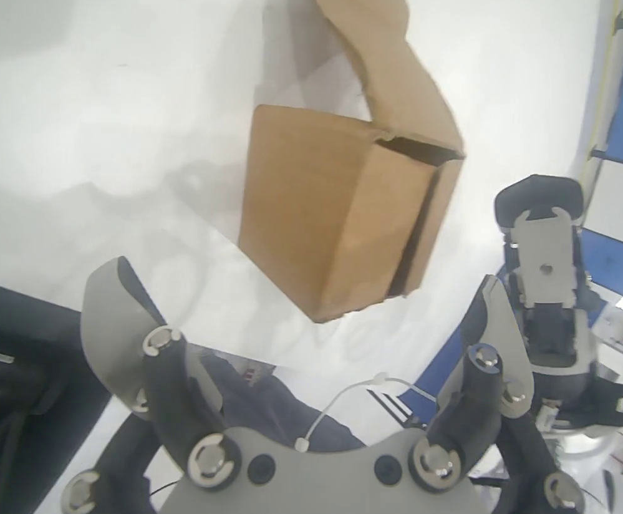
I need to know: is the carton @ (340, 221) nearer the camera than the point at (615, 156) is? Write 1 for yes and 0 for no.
1
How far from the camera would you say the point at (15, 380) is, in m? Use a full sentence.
The estimated depth of the point at (15, 380) from the camera is 0.491 m.
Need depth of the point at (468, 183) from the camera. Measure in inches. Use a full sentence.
The distance from the camera to the point at (468, 183) is 13.3 in.
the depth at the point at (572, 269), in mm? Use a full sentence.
From where the picture was taken, the point at (572, 269) is about 123 mm away.
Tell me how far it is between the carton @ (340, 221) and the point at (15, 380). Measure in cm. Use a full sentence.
The distance separating the carton @ (340, 221) and the point at (15, 380) is roughly 67.1 cm.
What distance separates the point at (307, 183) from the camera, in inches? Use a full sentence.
The point at (307, 183) sits 5.1 in from the camera.
